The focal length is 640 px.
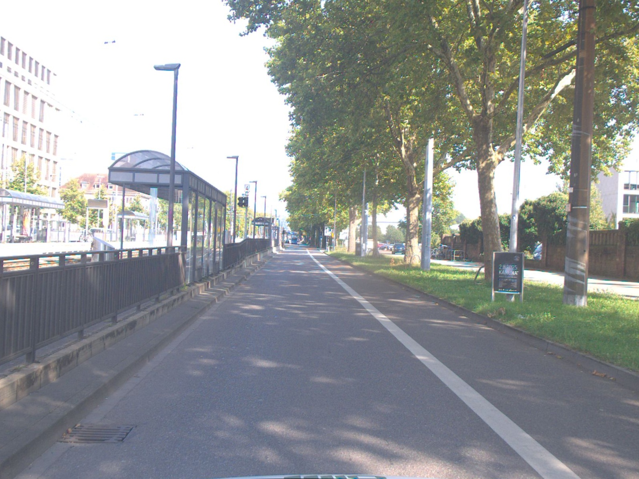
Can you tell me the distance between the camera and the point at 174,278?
1297 cm

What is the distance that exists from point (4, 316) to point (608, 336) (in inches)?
316

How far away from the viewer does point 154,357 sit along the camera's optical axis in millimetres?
8203

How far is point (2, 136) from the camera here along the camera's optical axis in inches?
3031

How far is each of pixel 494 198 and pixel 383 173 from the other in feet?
93.9

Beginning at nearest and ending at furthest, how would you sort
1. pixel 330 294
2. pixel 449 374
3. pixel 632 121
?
pixel 449 374 → pixel 330 294 → pixel 632 121

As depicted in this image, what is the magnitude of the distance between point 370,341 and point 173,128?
650 cm

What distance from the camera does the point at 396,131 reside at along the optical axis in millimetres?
40654

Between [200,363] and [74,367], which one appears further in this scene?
[200,363]

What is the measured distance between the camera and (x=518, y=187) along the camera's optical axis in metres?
14.9

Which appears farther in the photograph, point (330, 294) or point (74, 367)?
point (330, 294)

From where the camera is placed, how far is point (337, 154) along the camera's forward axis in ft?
146

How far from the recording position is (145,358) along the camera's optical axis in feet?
25.3

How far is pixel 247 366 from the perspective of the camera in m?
7.79

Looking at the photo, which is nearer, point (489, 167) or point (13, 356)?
point (13, 356)

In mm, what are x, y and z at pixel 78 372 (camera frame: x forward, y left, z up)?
(6473, 2446, -1280)

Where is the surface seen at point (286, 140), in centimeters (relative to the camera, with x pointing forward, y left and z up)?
(5398, 273, 794)

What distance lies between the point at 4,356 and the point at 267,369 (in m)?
3.19

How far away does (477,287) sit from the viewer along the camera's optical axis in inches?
746

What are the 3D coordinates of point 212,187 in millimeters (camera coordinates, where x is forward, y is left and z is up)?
(18744, 3120, 1443)

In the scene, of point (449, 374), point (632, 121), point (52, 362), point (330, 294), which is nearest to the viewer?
point (52, 362)

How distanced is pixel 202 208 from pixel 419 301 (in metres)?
6.04

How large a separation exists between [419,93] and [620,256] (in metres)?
12.8
